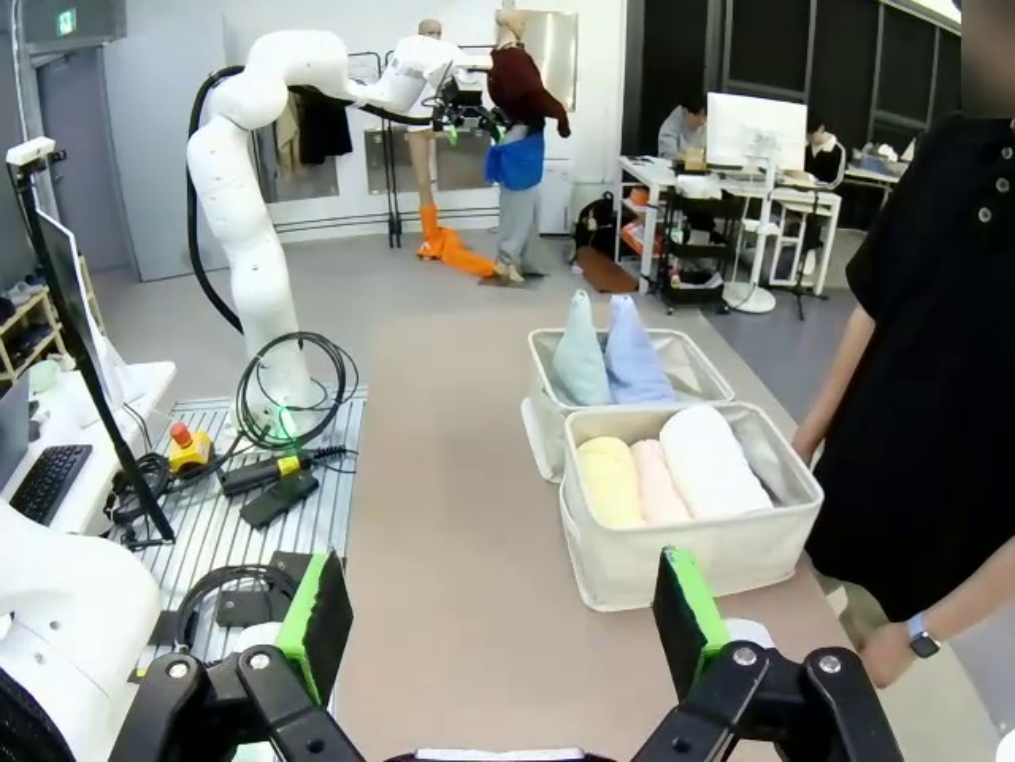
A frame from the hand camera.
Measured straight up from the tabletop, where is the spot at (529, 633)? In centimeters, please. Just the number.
0.0
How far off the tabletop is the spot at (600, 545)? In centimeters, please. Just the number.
11.2
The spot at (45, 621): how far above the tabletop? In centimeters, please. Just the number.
26.1
